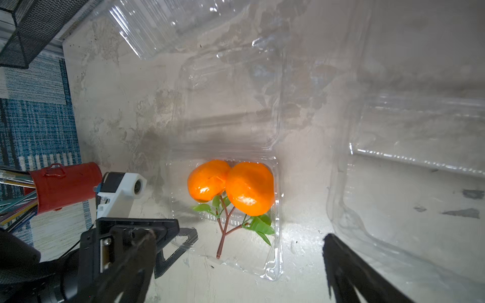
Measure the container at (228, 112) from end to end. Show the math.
Real span ≈ 32.1 cm
Opposite edges: (222, 263), (224, 50)
Span in pixels = sqrt((224 - 222)^2 + (263 - 50)^2) = 213 px
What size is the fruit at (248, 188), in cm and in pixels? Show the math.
Real span ≈ 5.8 cm
Opposite edges: (225, 190), (273, 187)
Span in pixels = sqrt((273 - 225)^2 + (190 - 187)^2) = 48 px
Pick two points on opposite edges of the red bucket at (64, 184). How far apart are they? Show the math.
Real span ≈ 8.8 cm
Opposite edges: (62, 165), (72, 203)
Span in pixels = sqrt((72 - 62)^2 + (203 - 165)^2) = 39 px
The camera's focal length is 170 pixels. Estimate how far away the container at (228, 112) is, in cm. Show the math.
Distance = focal length * real span / span in pixels = 170 * 32.1 / 213 = 25.6 cm
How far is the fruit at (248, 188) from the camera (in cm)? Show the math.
Distance = focal length * real span / span in pixels = 170 * 5.8 / 48 = 20.5 cm
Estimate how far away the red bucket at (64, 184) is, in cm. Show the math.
Distance = focal length * real span / span in pixels = 170 * 8.8 / 39 = 38.4 cm
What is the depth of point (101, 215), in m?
0.20
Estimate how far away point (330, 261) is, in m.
0.09
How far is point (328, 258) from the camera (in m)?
0.09
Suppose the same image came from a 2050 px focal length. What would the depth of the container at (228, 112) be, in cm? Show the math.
Distance = focal length * real span / span in pixels = 2050 * 32.1 / 213 = 308.9 cm
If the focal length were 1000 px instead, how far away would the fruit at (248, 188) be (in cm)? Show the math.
Distance = focal length * real span / span in pixels = 1000 * 5.8 / 48 = 120.8 cm
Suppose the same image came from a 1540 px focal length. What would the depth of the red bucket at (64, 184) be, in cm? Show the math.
Distance = focal length * real span / span in pixels = 1540 * 8.8 / 39 = 347.5 cm
